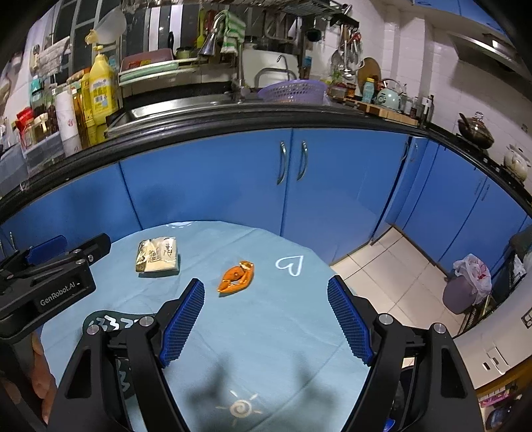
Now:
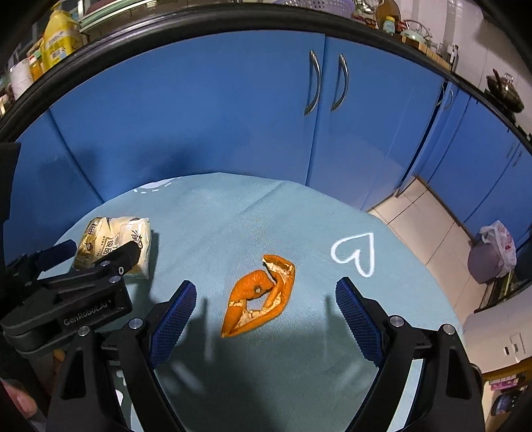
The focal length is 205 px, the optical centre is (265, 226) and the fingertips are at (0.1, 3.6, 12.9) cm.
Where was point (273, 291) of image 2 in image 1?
[243, 276]
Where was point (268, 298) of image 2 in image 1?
[241, 279]
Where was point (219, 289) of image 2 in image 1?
[215, 277]
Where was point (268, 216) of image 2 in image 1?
[244, 245]
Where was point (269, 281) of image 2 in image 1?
[242, 271]
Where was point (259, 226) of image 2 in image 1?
[239, 249]
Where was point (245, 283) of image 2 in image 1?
[230, 271]
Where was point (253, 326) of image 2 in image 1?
[233, 291]
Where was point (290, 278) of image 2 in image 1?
[251, 270]
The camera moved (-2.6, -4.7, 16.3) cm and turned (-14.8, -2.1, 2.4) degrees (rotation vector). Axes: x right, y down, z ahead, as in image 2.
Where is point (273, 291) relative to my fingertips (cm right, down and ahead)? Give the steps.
Same point in image 1: (243, 276)
Lens distortion: small
With the camera's turn undone = (243, 276) rotated by (14.8, 2.1, -2.4) degrees = (252, 223)
Disparity in y = 223 - 291 = -68 px
Pixels from centre = 223 - 226 = -3 px
Depth = (focal length * move down - pixels from centre * move ahead) / disparity = (205 * (-4.7) - (-3) * 16.3) / (-68) = (-963.5 - (-48.9)) / (-68) = -914.6 / (-68) = 13.5 cm
Right of the camera: about 0.5 cm
Down from the camera: about 4.5 cm
From the fingertips = (right, down, depth) - fingertips = (0.5, 4.5, 13.5) - (0.1, 3.6, 12.9) = (0.4, 0.9, 0.6) cm
Is that point where the fingertips would close? yes
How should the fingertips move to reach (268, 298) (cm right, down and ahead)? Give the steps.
Same point in image 1: (241, 279)
Lens distortion: small
With the camera's turn undone = (241, 279) rotated by (14.8, 2.1, -2.4) degrees = (250, 226)
Disparity in y = 226 - 298 = -72 px
Pixels from centre = 226 - 226 = 0 px
Depth = (focal length * move down - pixels from centre * move ahead) / disparity = (205 * (-4.7) - 0 * 16.3) / (-72) = (-963.5 - 0) / (-72) = -963.5 / (-72) = 13.4 cm
Right of the camera: about 0.2 cm
Down from the camera: about 5.0 cm
From the fingertips = (right, down, depth) - fingertips = (0.2, 5.0, 13.4) - (0.1, 3.6, 12.9) = (0.1, 1.4, 0.5) cm
Is that point where the fingertips would close? maybe
